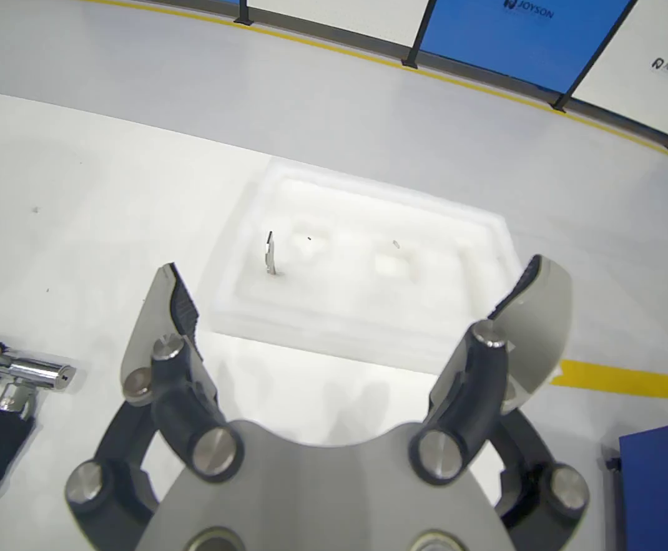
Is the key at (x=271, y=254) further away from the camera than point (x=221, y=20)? no
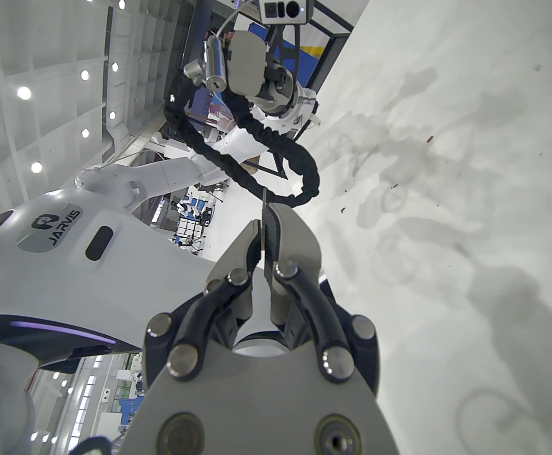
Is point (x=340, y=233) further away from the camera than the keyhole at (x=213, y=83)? yes
